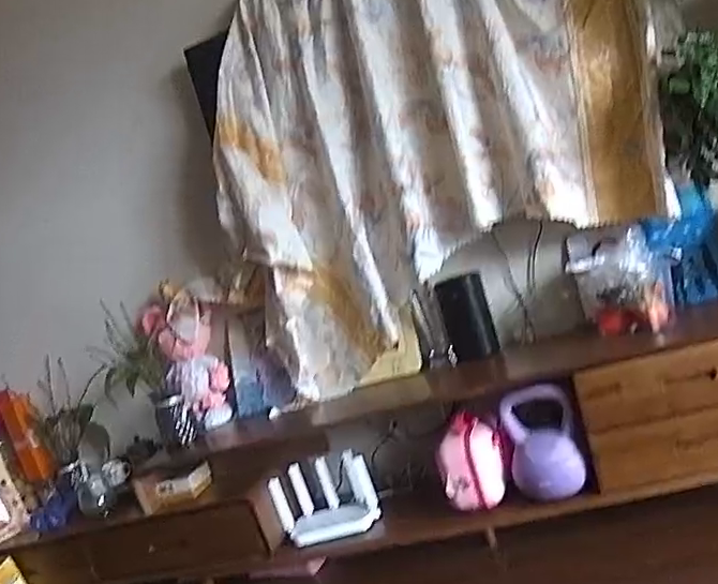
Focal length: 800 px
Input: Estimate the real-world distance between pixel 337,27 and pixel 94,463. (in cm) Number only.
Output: 144
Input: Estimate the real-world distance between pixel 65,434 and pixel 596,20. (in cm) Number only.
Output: 193
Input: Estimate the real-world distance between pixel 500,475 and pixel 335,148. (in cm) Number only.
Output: 87
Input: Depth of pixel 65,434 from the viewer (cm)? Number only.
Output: 239
